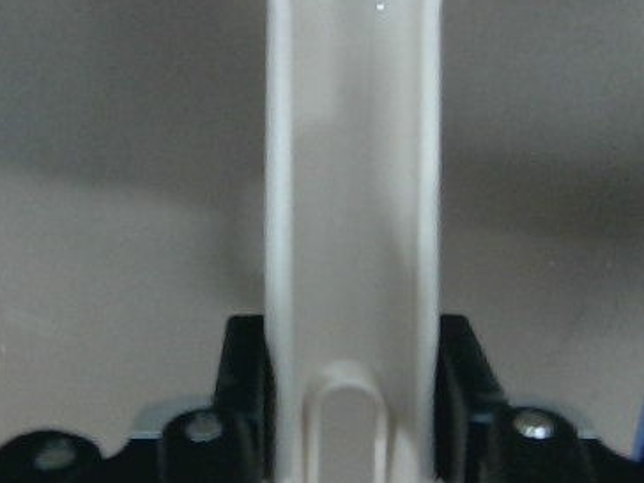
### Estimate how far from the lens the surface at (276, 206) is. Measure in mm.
I'd estimate 151 mm.

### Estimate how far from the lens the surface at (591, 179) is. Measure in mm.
I'd estimate 225 mm.

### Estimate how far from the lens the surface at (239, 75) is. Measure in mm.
I'd estimate 215 mm.

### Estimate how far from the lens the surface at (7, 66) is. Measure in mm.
I'd estimate 212 mm.

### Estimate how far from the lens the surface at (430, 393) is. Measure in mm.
I'd estimate 146 mm.

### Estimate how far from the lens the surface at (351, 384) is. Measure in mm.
I'd estimate 159 mm.

